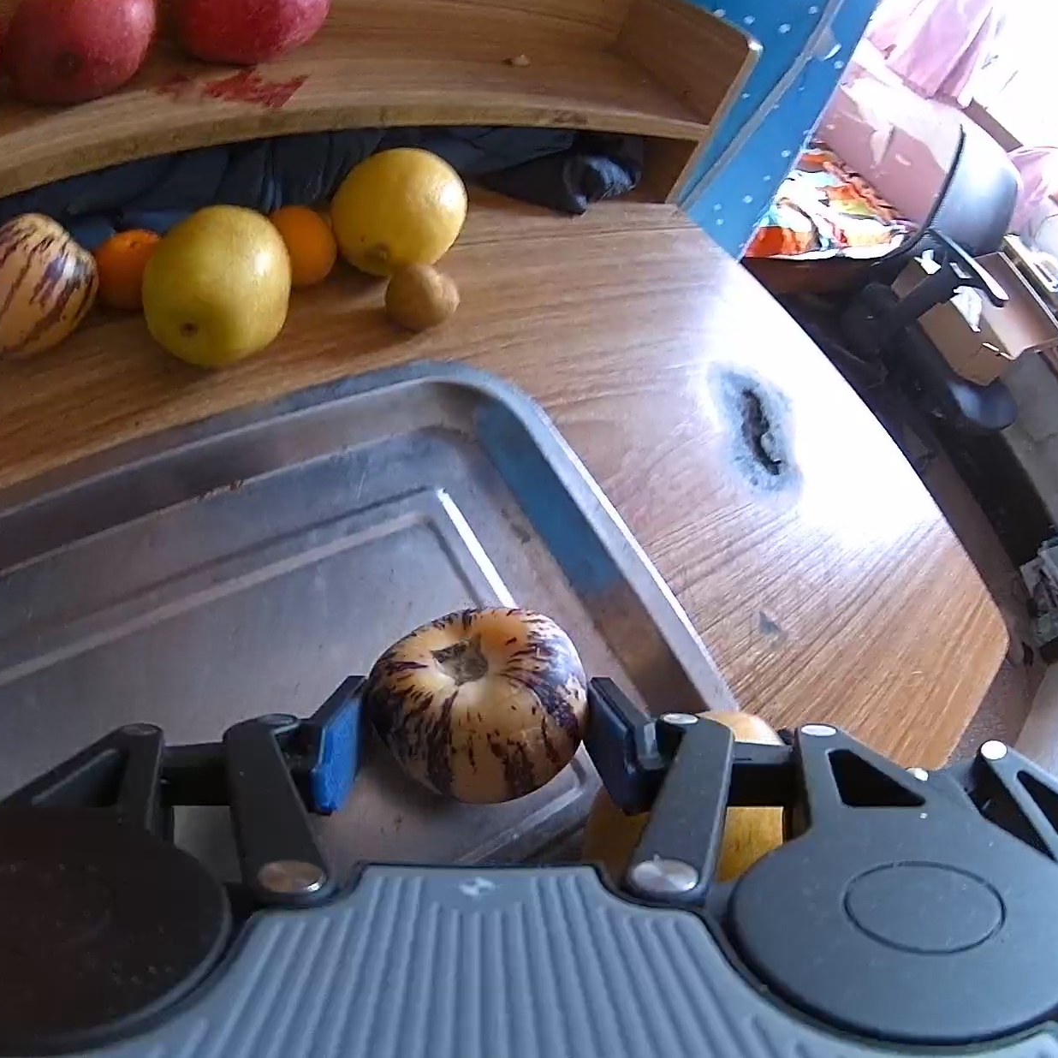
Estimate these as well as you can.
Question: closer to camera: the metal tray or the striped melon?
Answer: Looks like the striped melon.

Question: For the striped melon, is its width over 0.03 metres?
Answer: yes

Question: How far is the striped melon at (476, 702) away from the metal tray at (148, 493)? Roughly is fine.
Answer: I'd say 0.12 metres.

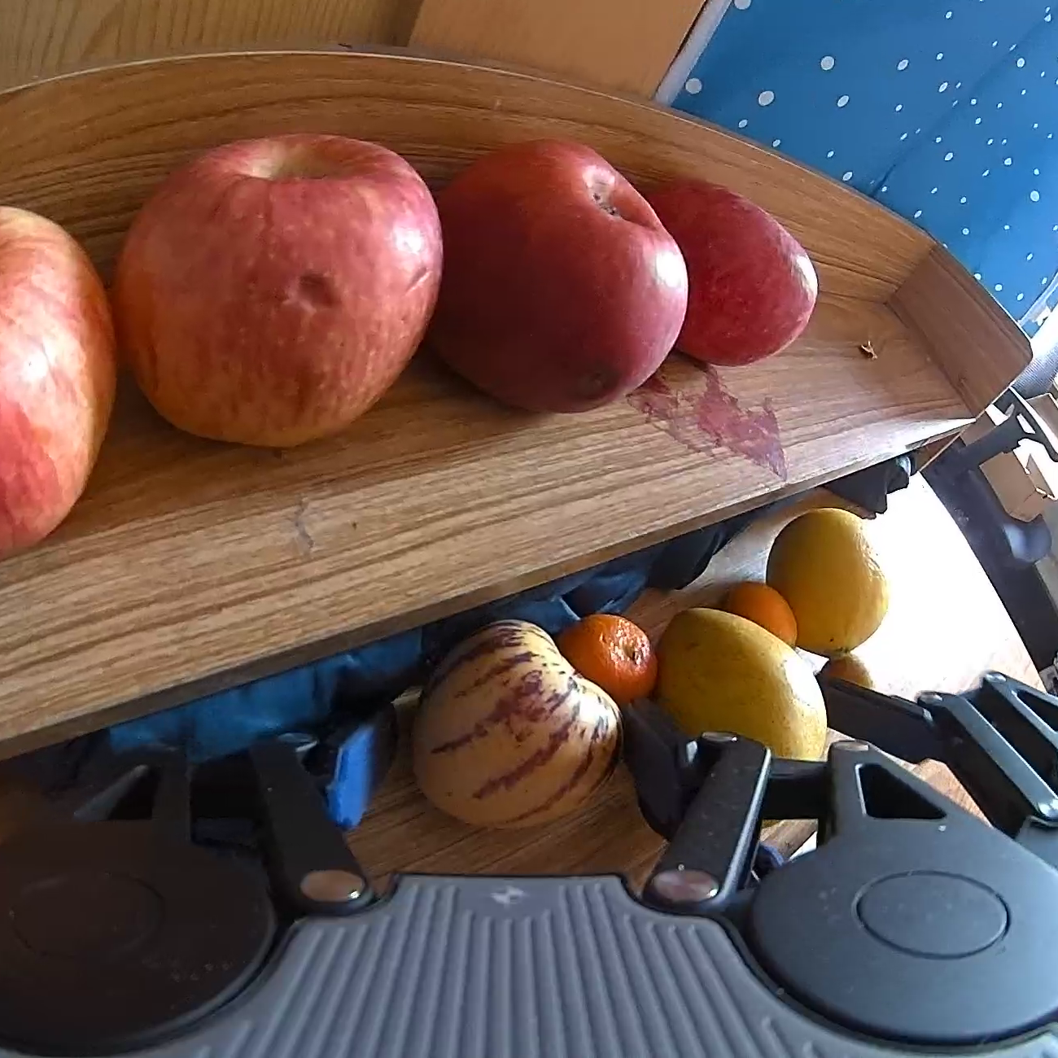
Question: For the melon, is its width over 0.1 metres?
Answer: no

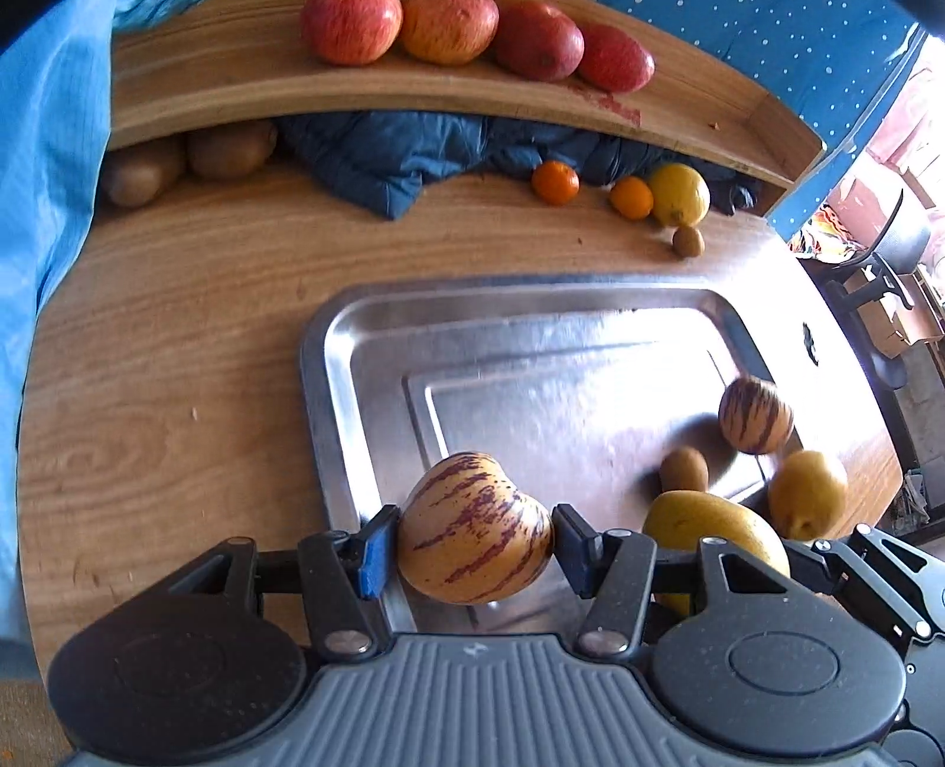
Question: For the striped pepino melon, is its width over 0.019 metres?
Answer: yes

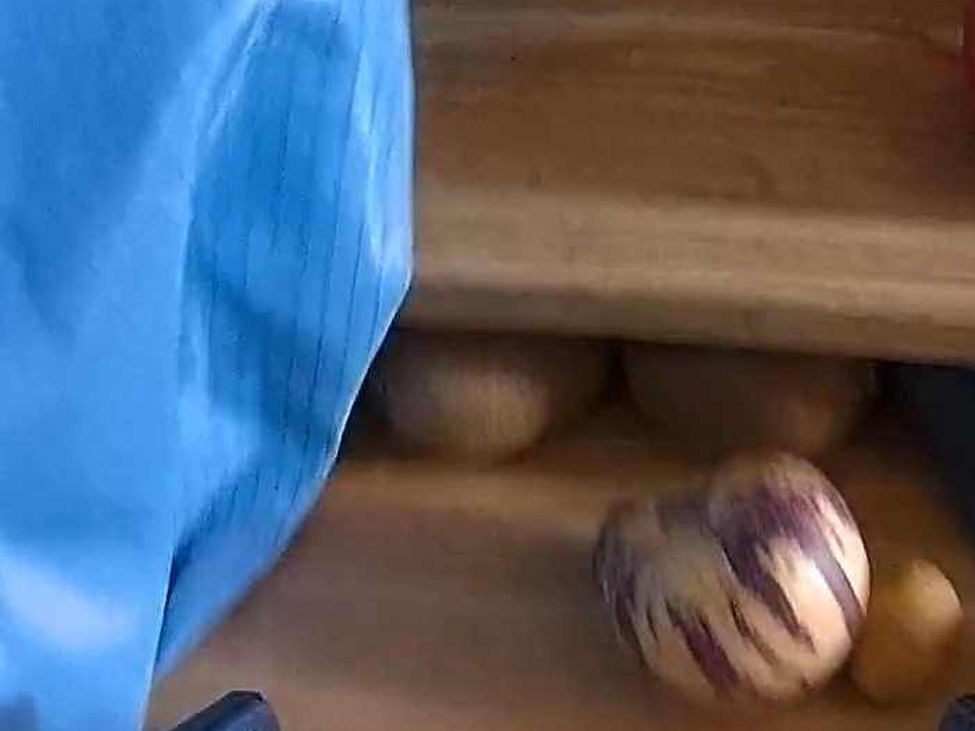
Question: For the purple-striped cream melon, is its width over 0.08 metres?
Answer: no

